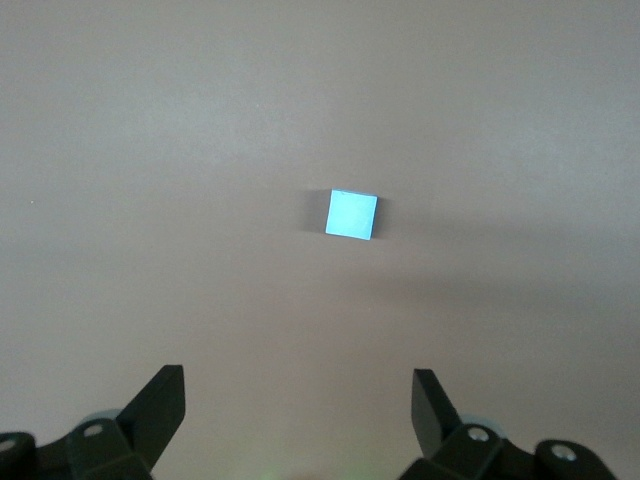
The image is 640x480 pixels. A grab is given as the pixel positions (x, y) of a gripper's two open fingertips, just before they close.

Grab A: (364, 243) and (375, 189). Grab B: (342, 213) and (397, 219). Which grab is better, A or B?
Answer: A

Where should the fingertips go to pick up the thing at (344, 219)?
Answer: [[322, 208], [379, 218]]

